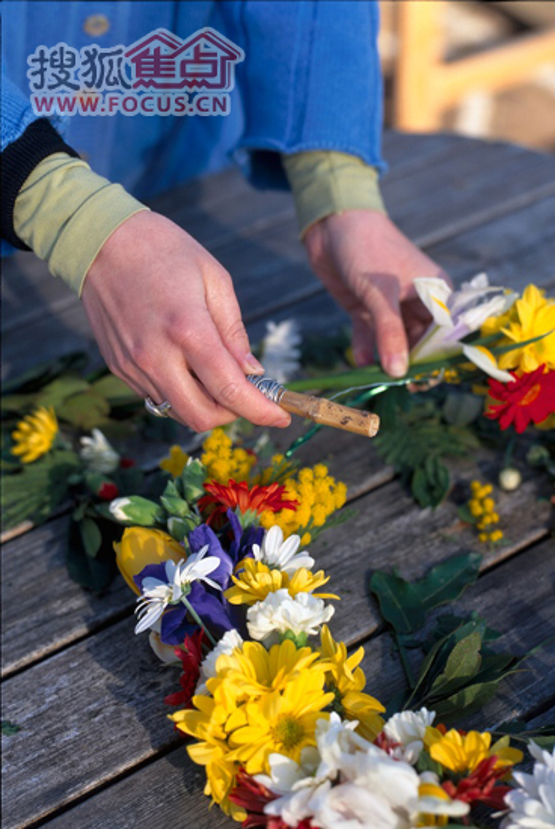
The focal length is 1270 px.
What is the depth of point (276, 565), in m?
0.69
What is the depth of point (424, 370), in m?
0.84
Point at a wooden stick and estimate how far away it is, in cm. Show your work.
Position in the image: (331, 413)
Endpoints: (279, 398), (379, 427)
Apparent size = √((379 − 279)² + (427 − 398)²) = 104 px
Physical size ≈ 6.0 cm
Depth = focal length × physical size ÷ apparent size = 1270 × 6.0 ÷ 104 = 73.3 cm
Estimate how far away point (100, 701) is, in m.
0.73
